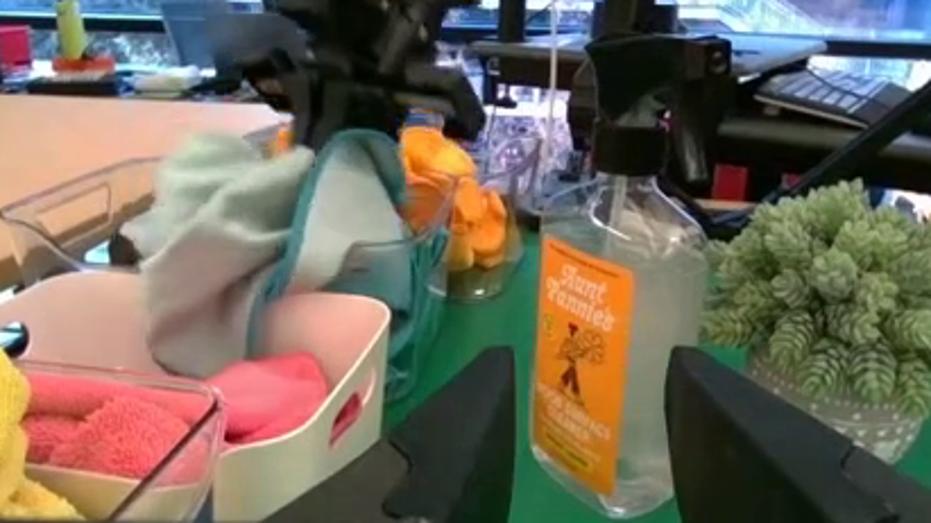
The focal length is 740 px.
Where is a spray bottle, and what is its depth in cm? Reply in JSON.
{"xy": [624, 268], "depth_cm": 31.0}
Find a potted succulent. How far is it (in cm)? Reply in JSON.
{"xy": [855, 304], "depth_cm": 33.5}
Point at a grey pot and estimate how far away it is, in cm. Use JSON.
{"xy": [875, 426], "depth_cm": 35.7}
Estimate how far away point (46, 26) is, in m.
3.378
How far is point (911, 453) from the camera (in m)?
0.412
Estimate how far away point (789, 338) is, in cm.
34.9
